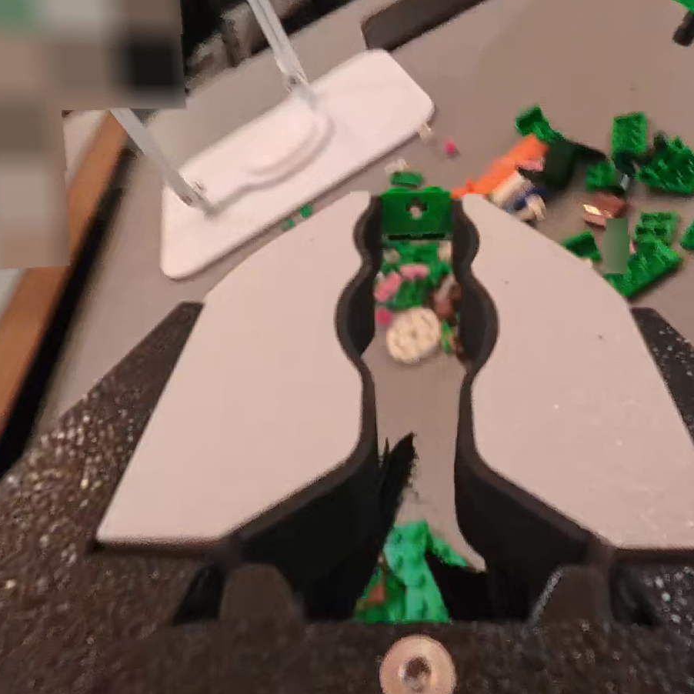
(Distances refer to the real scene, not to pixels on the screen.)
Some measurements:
Query: Measure the spot at pixel (x=660, y=486) to the spot at pixel (x=474, y=426), straight line. Round it.
Result: 0.02 m
Query: Camera distance of the spot at pixel (x=660, y=486)? Round it.
Result: 0.07 m
Query: Tell me how far into the scene the spot at pixel (x=474, y=426) sits, measured from the camera. Round it.
Result: 0.08 m
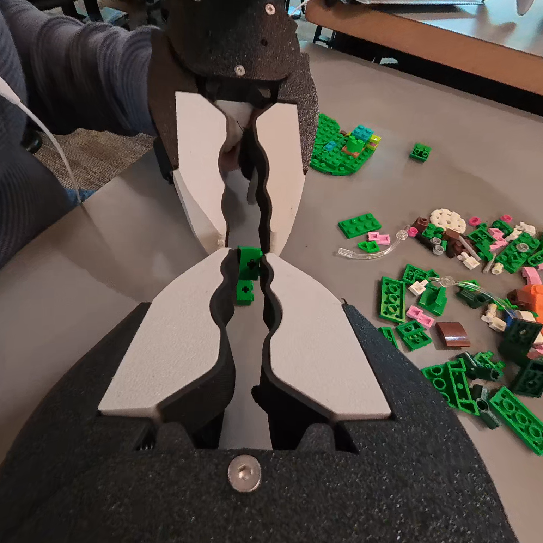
Query: Measure the spot at pixel (x=463, y=407) to the spot at pixel (x=540, y=394), straight line. Round it.
Result: 0.05 m
Query: Camera distance of the spot at pixel (x=390, y=358)? Round it.
Result: 0.08 m
Query: Tell me how far into the scene the spot at pixel (x=376, y=130) sits, measured from the camera. Round it.
Result: 0.32 m
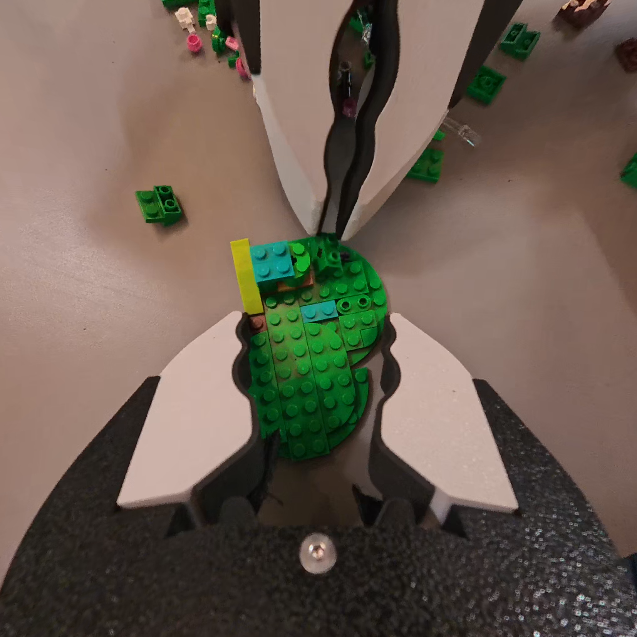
Query: Measure the spot at pixel (x=624, y=16) to the spot at pixel (x=13, y=435), straight line. Round it.
Result: 0.38 m
Query: Camera distance of the spot at pixel (x=28, y=461)? Round it.
Result: 0.13 m
Query: Tell me how far into the scene the spot at pixel (x=123, y=188) sits, measured from the camera. Round it.
Result: 0.16 m
